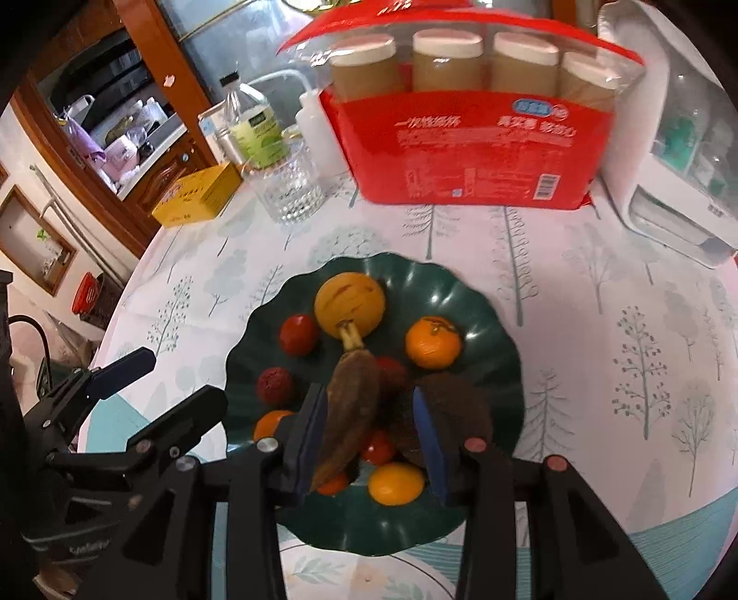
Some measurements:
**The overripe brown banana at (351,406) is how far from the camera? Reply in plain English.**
In camera coordinates, the overripe brown banana at (351,406) has a depth of 15 cm.

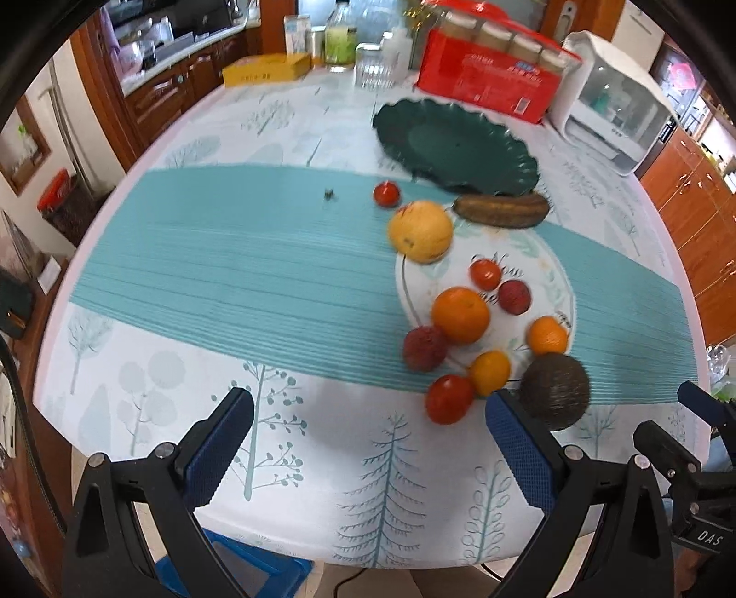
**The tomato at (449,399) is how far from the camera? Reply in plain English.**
In camera coordinates, the tomato at (449,399) has a depth of 18 cm.

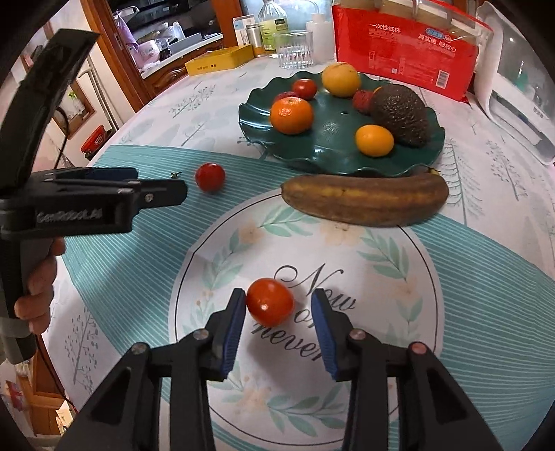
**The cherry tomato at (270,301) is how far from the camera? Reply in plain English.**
In camera coordinates, the cherry tomato at (270,301) has a depth of 11 cm.

